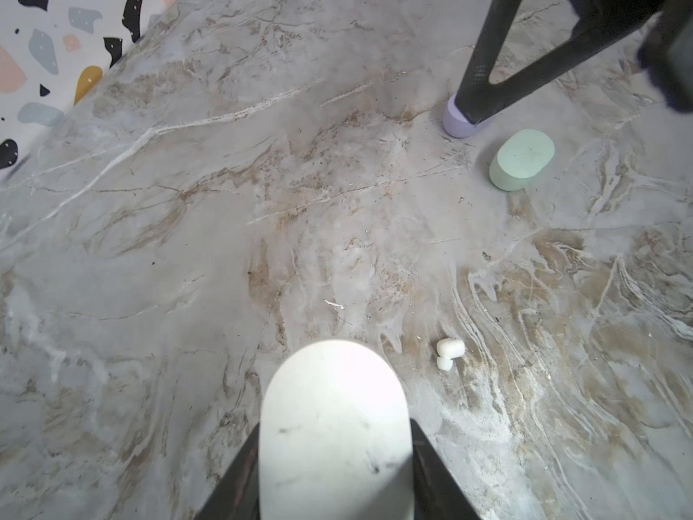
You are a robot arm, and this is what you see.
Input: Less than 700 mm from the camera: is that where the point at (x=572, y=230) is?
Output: yes
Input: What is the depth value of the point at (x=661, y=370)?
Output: 237 mm
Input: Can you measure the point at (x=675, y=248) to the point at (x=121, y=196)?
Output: 541 mm
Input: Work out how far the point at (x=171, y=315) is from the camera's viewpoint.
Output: 258 mm
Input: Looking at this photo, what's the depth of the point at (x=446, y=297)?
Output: 260 mm
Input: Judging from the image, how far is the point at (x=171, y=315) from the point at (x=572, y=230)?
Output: 379 mm
